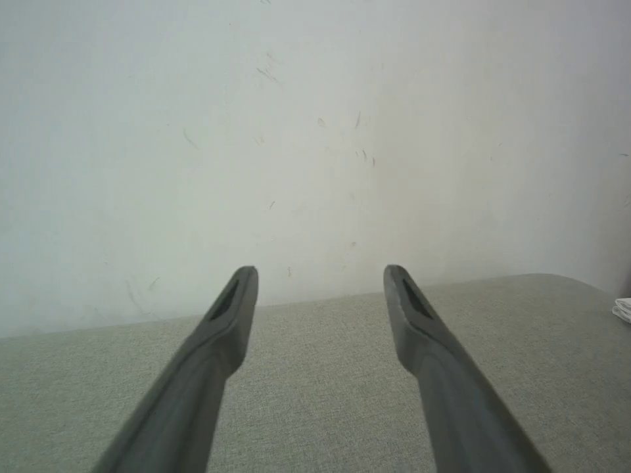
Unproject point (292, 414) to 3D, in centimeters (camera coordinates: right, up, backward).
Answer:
(-1.9, -14.9, -27.8)

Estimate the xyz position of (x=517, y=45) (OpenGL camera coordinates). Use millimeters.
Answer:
(360, 342, -548)

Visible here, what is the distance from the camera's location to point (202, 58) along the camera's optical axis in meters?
0.447

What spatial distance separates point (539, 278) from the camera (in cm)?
60.2

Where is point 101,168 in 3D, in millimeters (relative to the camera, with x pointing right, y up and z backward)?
(-302, 96, -468)

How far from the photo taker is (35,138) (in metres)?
0.437

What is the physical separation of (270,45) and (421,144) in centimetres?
29.8

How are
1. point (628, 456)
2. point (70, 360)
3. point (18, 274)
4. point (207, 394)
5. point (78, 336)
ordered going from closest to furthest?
point (207, 394) → point (628, 456) → point (70, 360) → point (78, 336) → point (18, 274)

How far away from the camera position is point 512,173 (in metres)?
0.644

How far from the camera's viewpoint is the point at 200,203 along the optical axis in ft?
1.697

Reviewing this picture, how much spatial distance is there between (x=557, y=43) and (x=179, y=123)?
2.240 ft

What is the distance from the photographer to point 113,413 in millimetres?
284

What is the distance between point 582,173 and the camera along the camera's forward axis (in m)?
0.694

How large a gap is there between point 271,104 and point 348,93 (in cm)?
12.3

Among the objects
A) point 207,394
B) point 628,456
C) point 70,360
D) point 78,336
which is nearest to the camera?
point 207,394

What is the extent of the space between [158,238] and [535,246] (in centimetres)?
78.7

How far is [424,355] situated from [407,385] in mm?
266

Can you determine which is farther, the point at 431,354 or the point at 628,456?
the point at 628,456

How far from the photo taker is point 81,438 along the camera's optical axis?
0.261m

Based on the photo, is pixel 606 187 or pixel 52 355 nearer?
pixel 52 355

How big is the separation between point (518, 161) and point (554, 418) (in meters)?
0.523

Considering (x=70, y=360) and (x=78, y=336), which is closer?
(x=70, y=360)

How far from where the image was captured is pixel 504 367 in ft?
1.086
